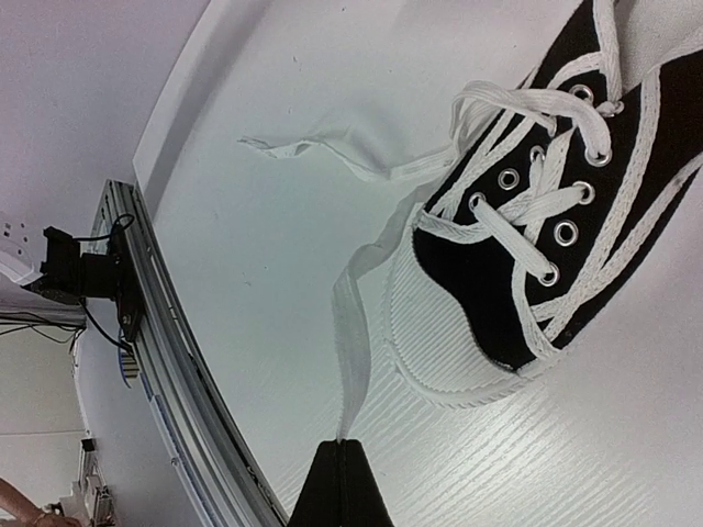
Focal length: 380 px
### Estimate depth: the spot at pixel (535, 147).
11.8 centimeters

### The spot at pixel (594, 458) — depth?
13.1 centimeters

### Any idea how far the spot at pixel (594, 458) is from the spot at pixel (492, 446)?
5.3 centimeters

